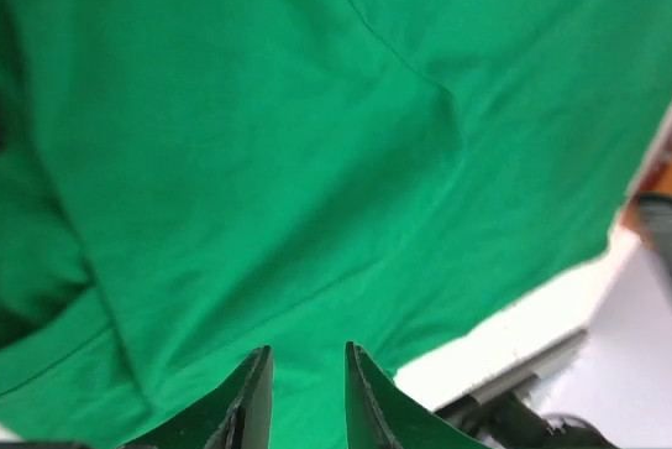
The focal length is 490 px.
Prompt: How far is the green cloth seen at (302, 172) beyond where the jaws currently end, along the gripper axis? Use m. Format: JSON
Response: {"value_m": 0.086}

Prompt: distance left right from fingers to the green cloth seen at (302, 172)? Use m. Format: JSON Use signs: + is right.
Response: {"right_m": -0.002}

